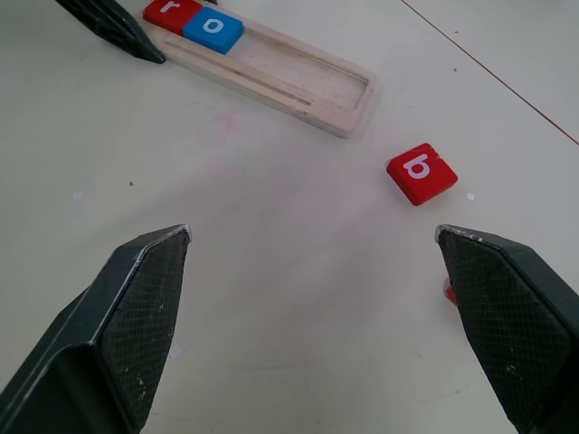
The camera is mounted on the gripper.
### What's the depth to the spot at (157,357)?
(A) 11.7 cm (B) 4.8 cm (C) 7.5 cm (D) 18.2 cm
C

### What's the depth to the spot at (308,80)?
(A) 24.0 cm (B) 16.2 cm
A

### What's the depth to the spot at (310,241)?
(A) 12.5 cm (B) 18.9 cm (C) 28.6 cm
B

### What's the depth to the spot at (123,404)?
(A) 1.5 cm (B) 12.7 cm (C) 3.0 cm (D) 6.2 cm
D

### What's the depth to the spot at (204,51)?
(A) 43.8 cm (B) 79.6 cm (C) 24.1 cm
C

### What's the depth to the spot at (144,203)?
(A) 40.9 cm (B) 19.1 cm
B

